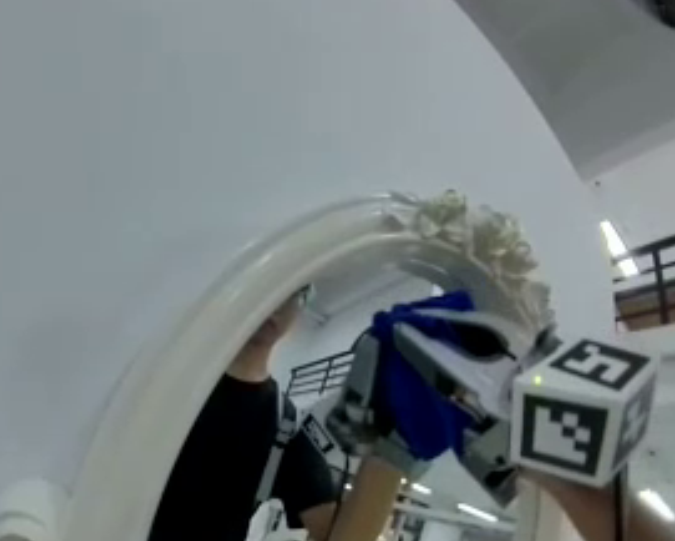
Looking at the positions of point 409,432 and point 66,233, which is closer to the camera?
point 66,233

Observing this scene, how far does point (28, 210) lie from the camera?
0.697 ft

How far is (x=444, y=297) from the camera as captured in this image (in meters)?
0.36

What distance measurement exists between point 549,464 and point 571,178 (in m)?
0.84

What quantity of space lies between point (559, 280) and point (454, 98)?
1.085 feet

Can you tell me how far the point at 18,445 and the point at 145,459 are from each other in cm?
8.8

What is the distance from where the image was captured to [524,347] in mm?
291

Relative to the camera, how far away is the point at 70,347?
199mm

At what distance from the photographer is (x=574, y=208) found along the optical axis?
0.79m

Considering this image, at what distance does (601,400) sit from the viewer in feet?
0.61

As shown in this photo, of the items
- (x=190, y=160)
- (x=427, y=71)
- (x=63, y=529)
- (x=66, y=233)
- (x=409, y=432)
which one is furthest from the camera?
(x=427, y=71)

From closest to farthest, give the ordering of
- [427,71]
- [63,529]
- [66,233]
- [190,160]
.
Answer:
[63,529] < [66,233] < [190,160] < [427,71]

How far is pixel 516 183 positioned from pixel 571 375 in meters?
0.49

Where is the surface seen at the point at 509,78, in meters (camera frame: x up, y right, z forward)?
(0.443, 0.394, 0.847)

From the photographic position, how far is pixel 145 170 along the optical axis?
10.72 inches

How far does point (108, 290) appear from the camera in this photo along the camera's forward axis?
0.742 ft

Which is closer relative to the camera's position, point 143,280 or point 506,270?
point 143,280

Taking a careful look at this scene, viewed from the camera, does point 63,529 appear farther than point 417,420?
No

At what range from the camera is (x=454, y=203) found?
1.265 feet

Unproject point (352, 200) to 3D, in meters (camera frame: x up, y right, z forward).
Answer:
(0.060, 0.013, 0.337)

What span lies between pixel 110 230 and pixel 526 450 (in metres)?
0.32

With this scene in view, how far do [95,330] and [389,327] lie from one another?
24.1cm

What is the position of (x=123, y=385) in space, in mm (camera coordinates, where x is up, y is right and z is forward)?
(-63, -125, 189)
